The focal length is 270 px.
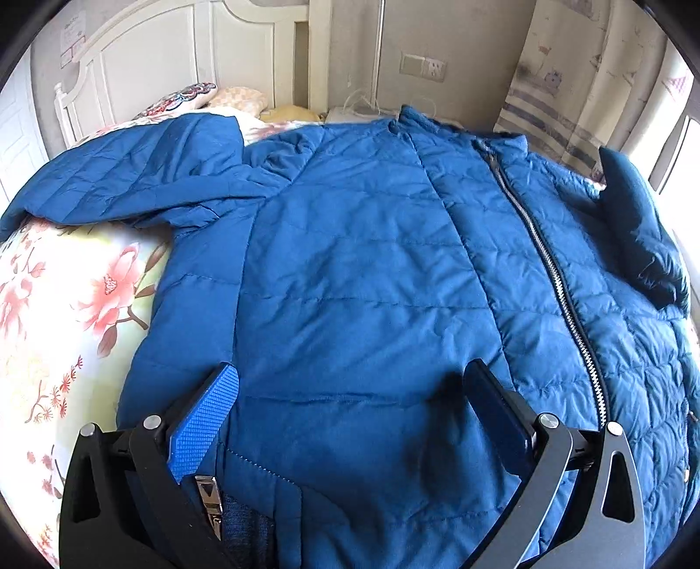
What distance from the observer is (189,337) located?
0.107 m

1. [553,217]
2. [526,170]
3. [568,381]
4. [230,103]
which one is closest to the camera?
[568,381]

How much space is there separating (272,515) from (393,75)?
3.592 feet

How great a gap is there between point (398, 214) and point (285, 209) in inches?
2.95

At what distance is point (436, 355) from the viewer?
0.111 meters

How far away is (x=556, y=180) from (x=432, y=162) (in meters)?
0.187

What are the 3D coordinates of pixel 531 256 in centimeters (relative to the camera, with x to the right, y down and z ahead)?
(12.9, -2.5, 16.3)

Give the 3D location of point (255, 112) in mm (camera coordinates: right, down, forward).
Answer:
(-309, -567, 690)

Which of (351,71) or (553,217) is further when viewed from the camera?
(351,71)

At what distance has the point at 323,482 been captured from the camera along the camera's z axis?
0.078m

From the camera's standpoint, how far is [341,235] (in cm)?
15.7

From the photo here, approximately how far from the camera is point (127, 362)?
0.370 feet

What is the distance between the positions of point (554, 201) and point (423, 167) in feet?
0.492

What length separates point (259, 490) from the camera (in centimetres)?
7.4

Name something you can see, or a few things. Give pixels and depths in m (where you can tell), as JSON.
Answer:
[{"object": "bed", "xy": [65, 298]}, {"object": "blue quilted jacket", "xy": [350, 262], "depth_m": 0.145}]

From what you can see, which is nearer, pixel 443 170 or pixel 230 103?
pixel 443 170

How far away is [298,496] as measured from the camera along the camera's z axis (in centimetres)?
7.4

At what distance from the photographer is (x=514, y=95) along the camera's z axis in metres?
0.561
